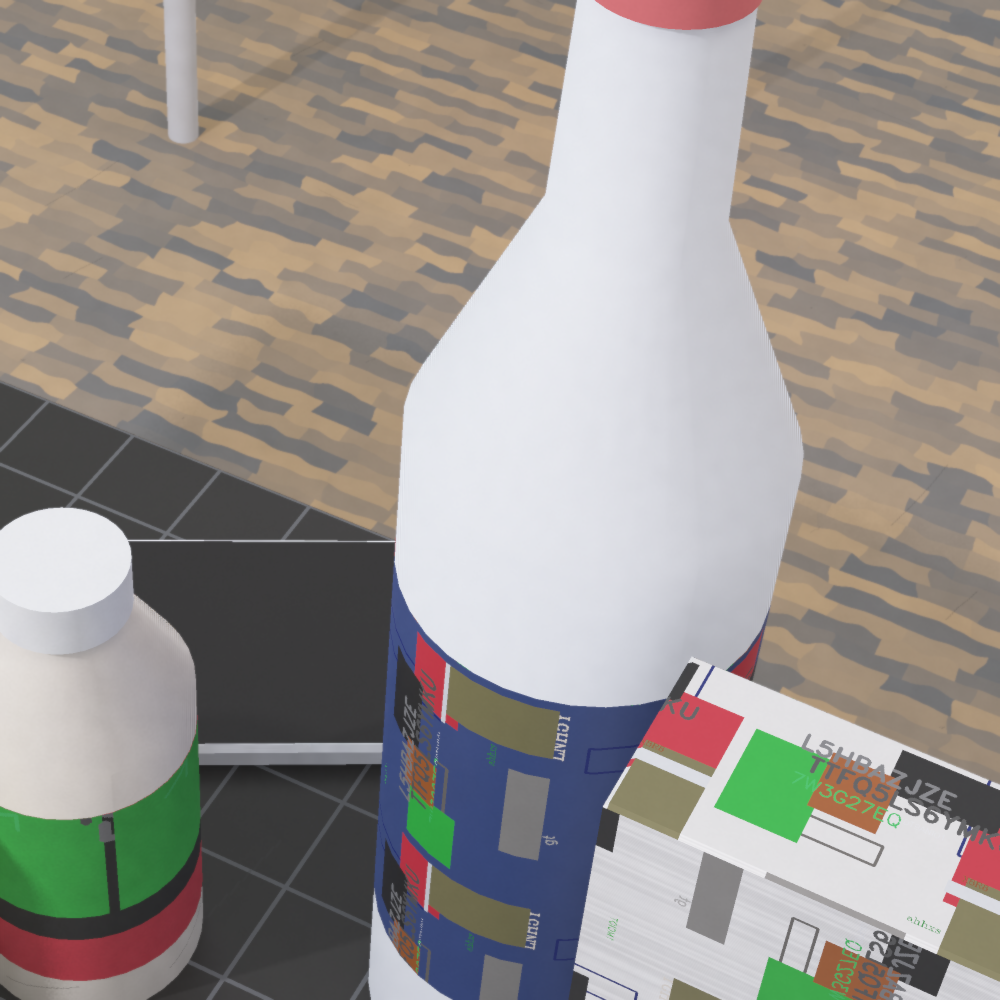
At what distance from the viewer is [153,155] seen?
2.044 meters

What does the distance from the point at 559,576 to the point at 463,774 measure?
0.218ft

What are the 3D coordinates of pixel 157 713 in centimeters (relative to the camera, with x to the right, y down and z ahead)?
(-7.4, 4.6, 47.8)

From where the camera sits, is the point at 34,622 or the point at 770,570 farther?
the point at 34,622

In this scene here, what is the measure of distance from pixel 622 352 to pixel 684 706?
0.202 ft

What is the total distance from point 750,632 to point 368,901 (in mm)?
176

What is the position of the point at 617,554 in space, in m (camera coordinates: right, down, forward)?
(0.021, 0.010, 0.392)

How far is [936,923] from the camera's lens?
1.158ft

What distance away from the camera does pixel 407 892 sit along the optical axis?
487 millimetres

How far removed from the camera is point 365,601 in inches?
24.59

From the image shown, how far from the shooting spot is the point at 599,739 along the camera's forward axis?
1.394ft

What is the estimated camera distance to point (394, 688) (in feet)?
1.496

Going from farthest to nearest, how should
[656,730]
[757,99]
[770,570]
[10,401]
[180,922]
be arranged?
[757,99] → [10,401] → [180,922] → [770,570] → [656,730]

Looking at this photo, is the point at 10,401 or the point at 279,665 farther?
the point at 10,401

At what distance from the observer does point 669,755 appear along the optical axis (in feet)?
1.224

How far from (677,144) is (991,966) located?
5.47 inches

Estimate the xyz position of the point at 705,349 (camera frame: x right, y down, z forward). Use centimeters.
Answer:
(3.5, -2.6, 38.2)

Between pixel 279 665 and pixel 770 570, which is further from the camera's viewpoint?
pixel 279 665

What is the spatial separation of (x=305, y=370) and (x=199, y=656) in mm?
1256

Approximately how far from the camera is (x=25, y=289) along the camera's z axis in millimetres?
1896

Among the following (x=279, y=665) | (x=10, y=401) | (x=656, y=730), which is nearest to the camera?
(x=656, y=730)

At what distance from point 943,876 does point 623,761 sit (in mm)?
87

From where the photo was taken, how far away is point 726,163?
1.199 ft
